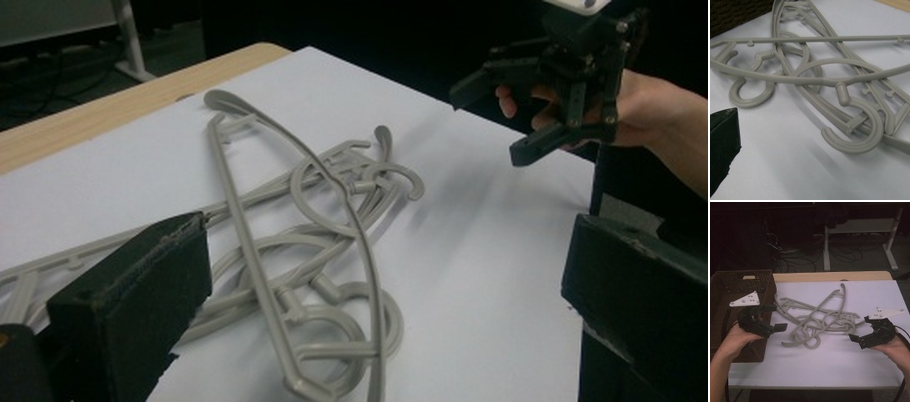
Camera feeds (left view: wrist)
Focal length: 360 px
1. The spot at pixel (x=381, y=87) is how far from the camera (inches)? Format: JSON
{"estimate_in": 22.9}
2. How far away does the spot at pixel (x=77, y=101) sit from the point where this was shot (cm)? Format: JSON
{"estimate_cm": 156.3}
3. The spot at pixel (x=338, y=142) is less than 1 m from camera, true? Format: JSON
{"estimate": true}
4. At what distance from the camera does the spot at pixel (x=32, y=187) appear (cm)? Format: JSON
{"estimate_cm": 32.6}
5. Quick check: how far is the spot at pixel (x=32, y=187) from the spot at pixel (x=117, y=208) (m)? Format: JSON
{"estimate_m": 0.081}
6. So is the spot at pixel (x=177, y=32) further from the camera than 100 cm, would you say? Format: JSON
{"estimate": true}
